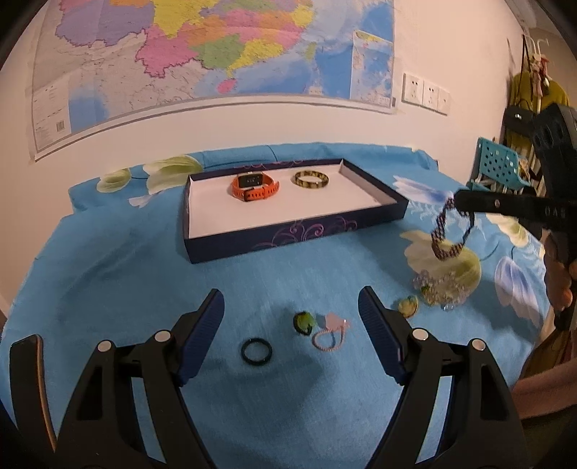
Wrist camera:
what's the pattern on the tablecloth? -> It has large pale flowers on a blue background.
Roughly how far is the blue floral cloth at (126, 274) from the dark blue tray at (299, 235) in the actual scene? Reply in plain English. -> 197 millimetres
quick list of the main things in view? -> map, table with cloth, shallow box, small ring-like items, black gripper parts, wall sockets
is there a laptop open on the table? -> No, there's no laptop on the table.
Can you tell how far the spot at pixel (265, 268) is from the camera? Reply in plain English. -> Close to 214 millimetres.
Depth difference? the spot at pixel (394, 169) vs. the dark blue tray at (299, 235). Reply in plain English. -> 248 millimetres more distance.
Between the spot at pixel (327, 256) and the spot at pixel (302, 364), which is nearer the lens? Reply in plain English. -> The spot at pixel (302, 364), it seems.
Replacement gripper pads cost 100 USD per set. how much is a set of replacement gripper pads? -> 100 USD
